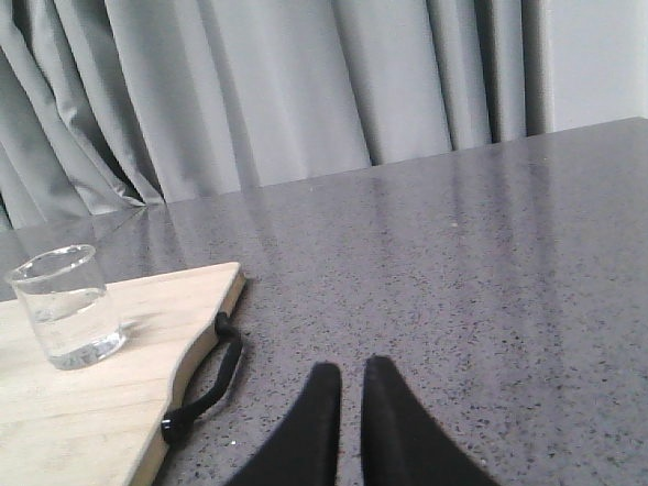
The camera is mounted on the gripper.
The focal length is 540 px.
If this photo were rotated 360 degrees, which side would the board at x=84, y=448 be on, right or left?
left
Of the two upright gridlines in a rule-of-thirds overlay, which one, left or right, is closer to the black handle at x=177, y=420?
left
